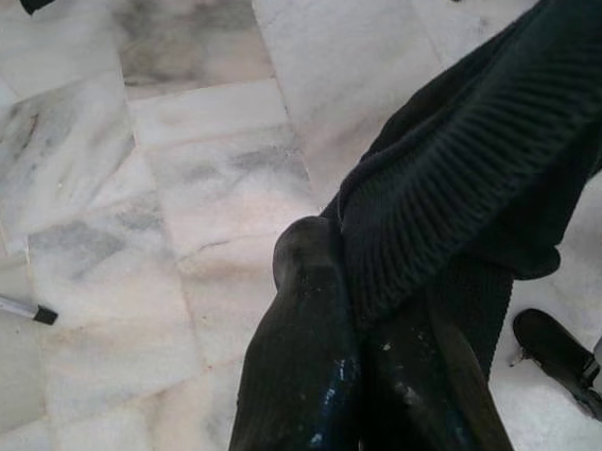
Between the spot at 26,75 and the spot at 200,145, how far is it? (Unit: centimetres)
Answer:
43.2 cm
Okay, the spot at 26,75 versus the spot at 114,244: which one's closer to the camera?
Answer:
the spot at 114,244
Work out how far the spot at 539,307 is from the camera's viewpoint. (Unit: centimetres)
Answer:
65.0 cm
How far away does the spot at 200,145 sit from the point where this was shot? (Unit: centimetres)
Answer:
81.0 cm
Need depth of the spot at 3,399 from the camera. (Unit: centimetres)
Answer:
69.7 cm
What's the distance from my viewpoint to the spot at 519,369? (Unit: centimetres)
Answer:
63.2 cm
